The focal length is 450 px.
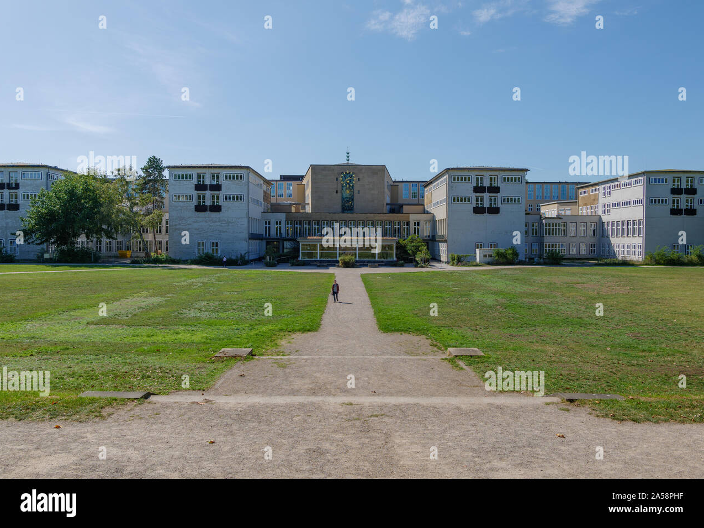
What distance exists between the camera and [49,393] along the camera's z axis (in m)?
10.6

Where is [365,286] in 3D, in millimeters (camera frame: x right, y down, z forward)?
(1098, 1897, 37469)

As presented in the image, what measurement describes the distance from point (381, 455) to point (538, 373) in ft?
23.1

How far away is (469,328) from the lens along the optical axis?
19.8 meters

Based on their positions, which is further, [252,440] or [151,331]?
[151,331]

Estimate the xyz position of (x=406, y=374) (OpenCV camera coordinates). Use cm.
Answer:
(157, 316, 1298)

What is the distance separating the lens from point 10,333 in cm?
1759

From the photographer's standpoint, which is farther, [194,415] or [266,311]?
[266,311]

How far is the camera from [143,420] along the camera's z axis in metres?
9.01

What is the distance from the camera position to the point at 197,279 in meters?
41.7

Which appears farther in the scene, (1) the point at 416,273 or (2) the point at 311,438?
(1) the point at 416,273

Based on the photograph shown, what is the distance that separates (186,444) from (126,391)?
374 cm

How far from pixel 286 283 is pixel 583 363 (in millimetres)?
27788

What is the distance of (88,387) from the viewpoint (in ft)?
36.5

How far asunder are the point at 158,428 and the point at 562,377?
10.1 metres

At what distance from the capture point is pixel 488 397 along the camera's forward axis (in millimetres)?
10830

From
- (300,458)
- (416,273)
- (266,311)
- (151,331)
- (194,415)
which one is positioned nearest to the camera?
(300,458)

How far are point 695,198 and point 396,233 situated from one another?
45.0m

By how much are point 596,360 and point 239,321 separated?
47.8 ft

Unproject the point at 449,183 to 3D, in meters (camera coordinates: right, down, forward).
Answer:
(14.50, -11.92, 67.13)

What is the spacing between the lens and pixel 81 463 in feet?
22.9

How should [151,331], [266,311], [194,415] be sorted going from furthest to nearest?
[266,311], [151,331], [194,415]

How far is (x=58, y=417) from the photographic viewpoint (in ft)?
29.8
